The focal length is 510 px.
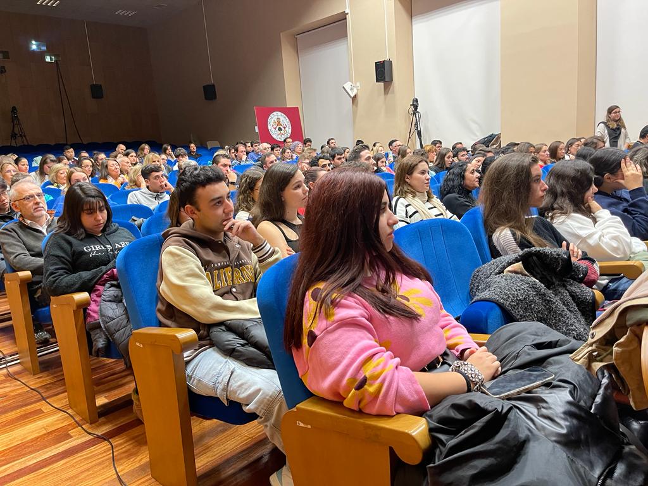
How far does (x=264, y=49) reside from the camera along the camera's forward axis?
11453mm

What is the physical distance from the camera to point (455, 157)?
6.46 metres

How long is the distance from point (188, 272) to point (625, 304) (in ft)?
3.87

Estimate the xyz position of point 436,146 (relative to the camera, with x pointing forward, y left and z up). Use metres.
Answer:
(8.20, -1.81, 1.55)

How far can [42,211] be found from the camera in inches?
112

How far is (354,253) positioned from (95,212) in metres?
1.57

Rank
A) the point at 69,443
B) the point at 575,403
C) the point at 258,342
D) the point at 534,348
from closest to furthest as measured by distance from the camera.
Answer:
the point at 575,403
the point at 534,348
the point at 258,342
the point at 69,443

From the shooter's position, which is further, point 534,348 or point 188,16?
point 188,16

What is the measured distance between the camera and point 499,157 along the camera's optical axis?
7.65 ft

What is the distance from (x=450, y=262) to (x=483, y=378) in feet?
3.13

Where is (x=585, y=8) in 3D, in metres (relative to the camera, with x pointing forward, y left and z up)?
(7.20, -3.70, 3.32)

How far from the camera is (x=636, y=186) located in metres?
2.74

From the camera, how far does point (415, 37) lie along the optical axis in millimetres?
9375

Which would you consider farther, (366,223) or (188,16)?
(188,16)

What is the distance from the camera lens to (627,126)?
7371 millimetres

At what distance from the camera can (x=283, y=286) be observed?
4.00ft

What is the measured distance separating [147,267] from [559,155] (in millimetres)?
5262

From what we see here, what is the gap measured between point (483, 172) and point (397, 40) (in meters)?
5.90

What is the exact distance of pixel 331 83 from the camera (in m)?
10.7

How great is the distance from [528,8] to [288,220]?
6.90m

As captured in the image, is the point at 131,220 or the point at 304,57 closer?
the point at 131,220

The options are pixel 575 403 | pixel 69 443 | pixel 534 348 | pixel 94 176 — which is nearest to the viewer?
pixel 575 403

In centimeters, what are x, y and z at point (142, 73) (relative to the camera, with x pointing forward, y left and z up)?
(1468, 524, 488)
